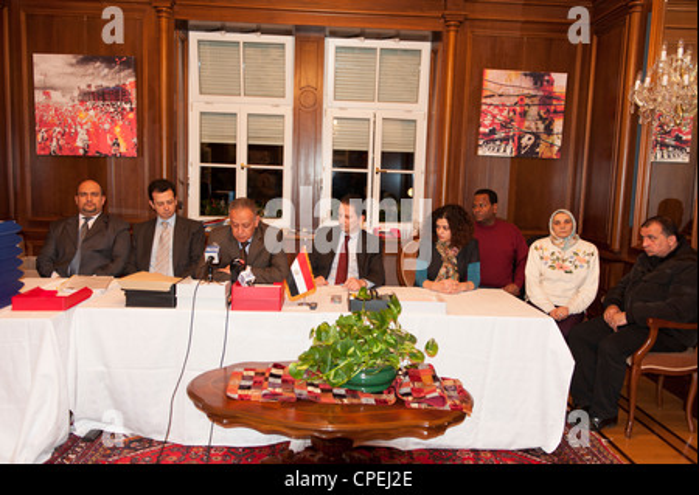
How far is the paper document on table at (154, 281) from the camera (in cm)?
252.7
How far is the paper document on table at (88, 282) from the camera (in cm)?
290.8
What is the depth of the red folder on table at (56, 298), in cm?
244.3
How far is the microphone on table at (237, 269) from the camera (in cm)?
287.1
